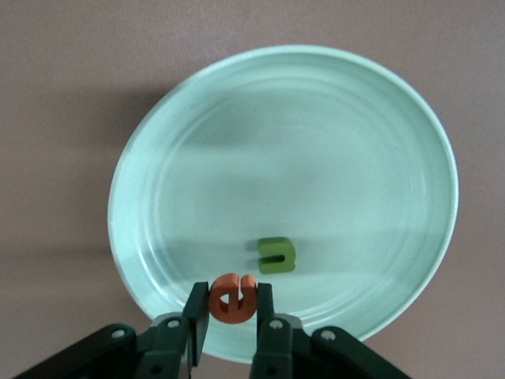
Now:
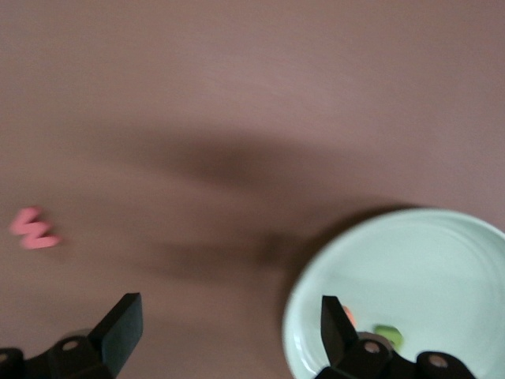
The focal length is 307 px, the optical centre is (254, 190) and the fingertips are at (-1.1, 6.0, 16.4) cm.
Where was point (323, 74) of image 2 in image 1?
out of view
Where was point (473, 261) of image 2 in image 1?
[359, 124]
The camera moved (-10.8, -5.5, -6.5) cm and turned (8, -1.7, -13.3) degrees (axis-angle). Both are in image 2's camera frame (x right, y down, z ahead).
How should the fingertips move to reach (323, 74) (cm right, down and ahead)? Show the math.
Match in image 1: out of view, so can't triangulate
Estimated depth ≈ 21.8 cm
Right of the camera = (x − centre x) × depth ÷ focal length = (323 − 254) × 21.8 ÷ 307 = 4.9 cm
Down from the camera = (y − centre y) × depth ÷ focal length = (74 − 190) × 21.8 ÷ 307 = -8.2 cm
From the fingertips = (right, down, depth) − fingertips = (4.9, -8.2, 21.8) − (-1.1, 6.0, 16.4) = (6.0, -14.2, 5.4) cm
Between the fingers? no
